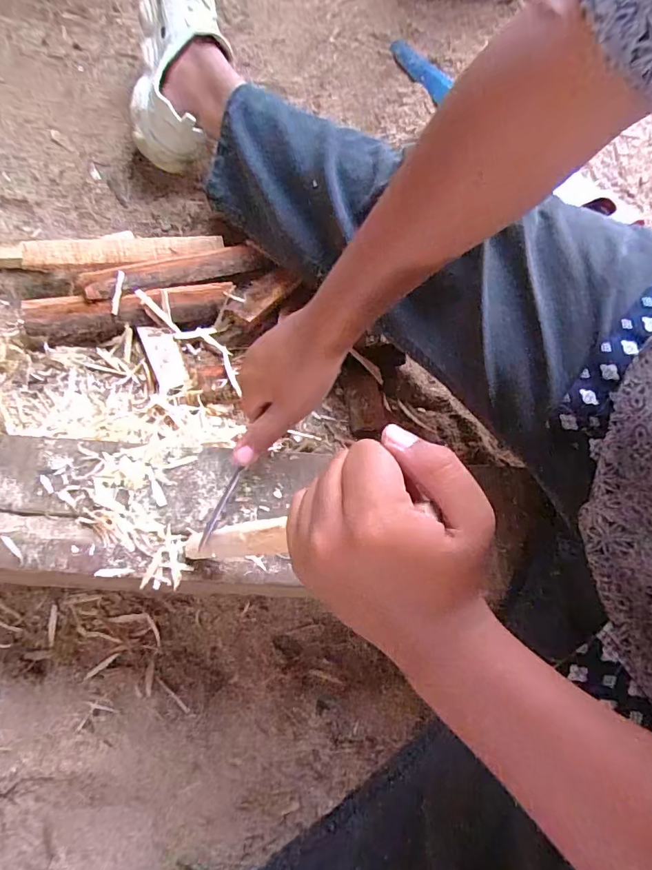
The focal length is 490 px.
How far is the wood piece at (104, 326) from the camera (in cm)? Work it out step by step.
Opposite edges: (22, 326), (221, 307)
True size ~ 23.9 cm
Size in pixels = sqrt((221 - 22)**2 + (326 - 307)**2) = 200 px
Depth = focal length * true size / size in pixels = 490 * 23.9 / 200 = 58.6 cm
